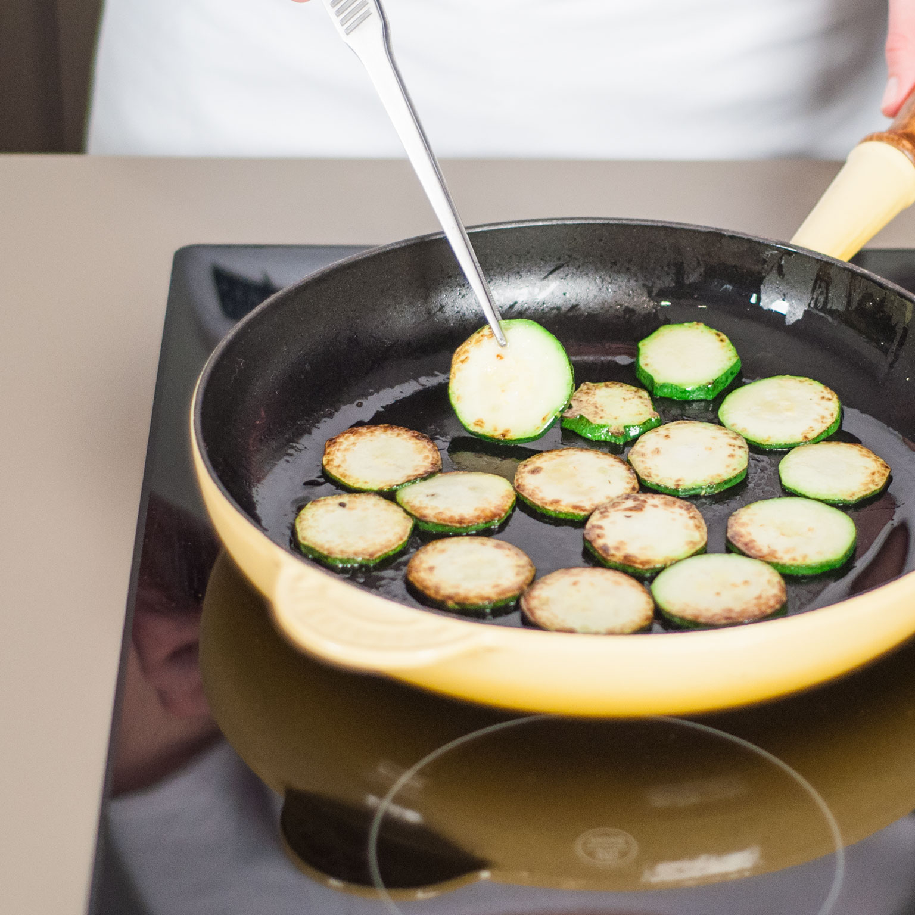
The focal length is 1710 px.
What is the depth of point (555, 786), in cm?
50.7
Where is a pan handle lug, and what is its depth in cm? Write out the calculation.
Location: (365, 625)
Edges: (270, 596), (485, 649)
Size in the image = √((485 - 270)² + (649 - 596)²) = 221 px
Physical size ≈ 6.1 cm
Distance = focal length · physical size / size in the image = 1710 · 6.1 / 221 = 47.2 cm
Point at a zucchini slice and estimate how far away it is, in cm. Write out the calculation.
Location: (588, 601)
Edges: (521, 598), (651, 605)
Size in the image = √((651 - 521)² + (605 - 598)²) = 130 px
Physical size ≈ 4.2 cm
Distance = focal length · physical size / size in the image = 1710 · 4.2 / 130 = 55.2 cm
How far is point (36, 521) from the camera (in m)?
0.60
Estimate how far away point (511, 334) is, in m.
0.67
